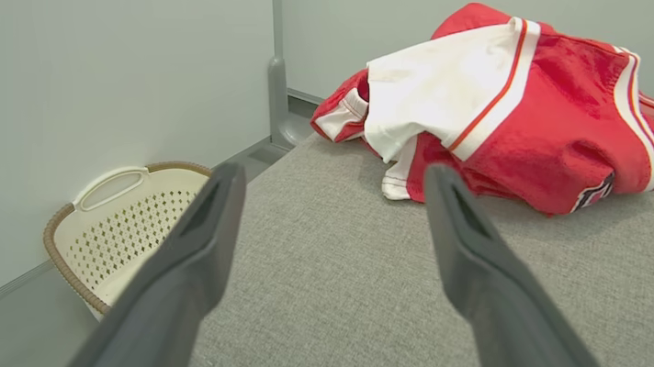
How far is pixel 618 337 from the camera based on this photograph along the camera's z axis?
23.5 cm

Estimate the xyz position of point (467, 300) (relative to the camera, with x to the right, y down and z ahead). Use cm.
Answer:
(2.5, 2.1, 8.2)

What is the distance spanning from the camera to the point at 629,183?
278 mm

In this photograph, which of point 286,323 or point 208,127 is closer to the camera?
point 286,323

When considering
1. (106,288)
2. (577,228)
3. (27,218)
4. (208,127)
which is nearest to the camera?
(577,228)

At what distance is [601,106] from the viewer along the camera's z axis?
0.300 metres

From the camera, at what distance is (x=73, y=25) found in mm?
530

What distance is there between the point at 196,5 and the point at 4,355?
0.555 metres

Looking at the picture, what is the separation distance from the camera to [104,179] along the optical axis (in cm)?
64.9

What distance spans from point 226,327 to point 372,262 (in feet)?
0.302

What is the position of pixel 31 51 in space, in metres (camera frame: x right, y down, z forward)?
(-0.346, -0.154, 0.506)

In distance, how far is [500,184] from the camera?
30.3cm

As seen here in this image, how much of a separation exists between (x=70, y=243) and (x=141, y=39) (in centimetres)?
30.5

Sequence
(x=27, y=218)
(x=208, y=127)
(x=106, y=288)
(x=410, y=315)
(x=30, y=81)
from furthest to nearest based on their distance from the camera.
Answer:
(x=208, y=127) → (x=106, y=288) → (x=27, y=218) → (x=30, y=81) → (x=410, y=315)

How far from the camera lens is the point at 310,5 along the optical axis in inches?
38.89

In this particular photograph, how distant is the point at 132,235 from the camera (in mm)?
702

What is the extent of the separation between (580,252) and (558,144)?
0.073 metres

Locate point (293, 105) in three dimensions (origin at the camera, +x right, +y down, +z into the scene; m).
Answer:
(-0.088, -0.204, 1.164)

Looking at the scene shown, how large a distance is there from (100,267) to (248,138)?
0.353m

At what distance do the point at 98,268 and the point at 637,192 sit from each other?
0.673 metres

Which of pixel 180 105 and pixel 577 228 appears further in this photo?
pixel 180 105

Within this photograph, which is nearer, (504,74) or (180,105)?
(504,74)

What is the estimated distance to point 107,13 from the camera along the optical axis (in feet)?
1.837
